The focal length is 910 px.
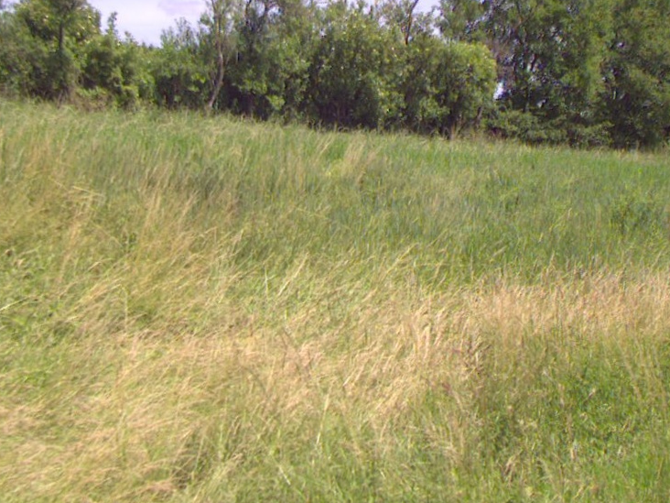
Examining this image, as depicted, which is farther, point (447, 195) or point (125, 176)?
point (447, 195)

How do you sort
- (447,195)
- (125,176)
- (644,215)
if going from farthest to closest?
1. (644,215)
2. (447,195)
3. (125,176)

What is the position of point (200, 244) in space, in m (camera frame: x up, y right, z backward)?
(0.08, -1.43, -9.59)

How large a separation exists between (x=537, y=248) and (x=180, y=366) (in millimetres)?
7137

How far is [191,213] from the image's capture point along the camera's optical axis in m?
9.96

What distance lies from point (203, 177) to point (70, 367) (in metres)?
4.84

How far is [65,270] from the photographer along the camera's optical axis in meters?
7.76

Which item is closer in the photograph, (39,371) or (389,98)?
(39,371)

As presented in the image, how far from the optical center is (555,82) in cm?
4269

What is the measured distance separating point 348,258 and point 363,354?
3.19 metres

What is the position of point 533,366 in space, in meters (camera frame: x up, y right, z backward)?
(-0.83, 1.48, -6.93)

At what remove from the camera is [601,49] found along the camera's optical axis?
47.7m

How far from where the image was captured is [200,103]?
102 feet

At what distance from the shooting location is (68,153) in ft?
31.2

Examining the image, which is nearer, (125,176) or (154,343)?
(154,343)

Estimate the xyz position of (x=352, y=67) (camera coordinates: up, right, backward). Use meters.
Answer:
(6.47, 0.64, -33.14)

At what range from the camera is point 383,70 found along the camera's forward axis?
35.0 metres

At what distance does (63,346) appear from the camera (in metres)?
6.38

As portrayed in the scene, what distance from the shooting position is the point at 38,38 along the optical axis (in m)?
27.9

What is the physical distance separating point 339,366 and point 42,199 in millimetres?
3377

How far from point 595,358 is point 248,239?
409 centimetres

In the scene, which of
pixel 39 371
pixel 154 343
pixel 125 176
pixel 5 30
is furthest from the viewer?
pixel 5 30

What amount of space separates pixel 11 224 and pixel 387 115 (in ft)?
99.5
